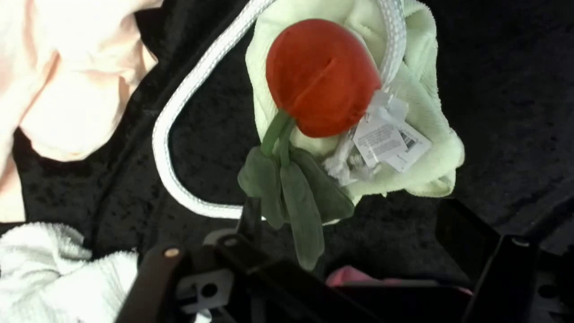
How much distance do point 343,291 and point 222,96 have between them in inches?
9.41

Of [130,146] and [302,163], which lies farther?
[130,146]

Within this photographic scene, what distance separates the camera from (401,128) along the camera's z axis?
23.3cm

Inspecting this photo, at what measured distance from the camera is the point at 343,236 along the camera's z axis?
1.075 ft

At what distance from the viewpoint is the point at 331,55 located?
0.21 meters

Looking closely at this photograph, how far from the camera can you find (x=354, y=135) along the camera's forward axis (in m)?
0.24

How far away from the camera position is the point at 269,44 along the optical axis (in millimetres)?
254

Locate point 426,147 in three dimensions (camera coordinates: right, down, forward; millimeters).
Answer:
(98, -11, 236)

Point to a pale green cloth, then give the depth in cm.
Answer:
(430, 121), 23.6 cm

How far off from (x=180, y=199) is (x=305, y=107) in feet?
0.55

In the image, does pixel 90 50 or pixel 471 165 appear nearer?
pixel 90 50

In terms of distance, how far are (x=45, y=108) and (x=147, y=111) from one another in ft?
0.28

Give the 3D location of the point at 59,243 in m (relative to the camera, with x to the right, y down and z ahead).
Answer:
(-0.221, 0.077, 0.317)

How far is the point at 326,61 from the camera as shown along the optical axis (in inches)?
8.21

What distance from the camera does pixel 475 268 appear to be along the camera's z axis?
13.0cm

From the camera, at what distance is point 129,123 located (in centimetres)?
30.4

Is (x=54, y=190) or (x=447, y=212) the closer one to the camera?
(x=447, y=212)

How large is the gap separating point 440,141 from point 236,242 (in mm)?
180

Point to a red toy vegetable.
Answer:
[323,76]
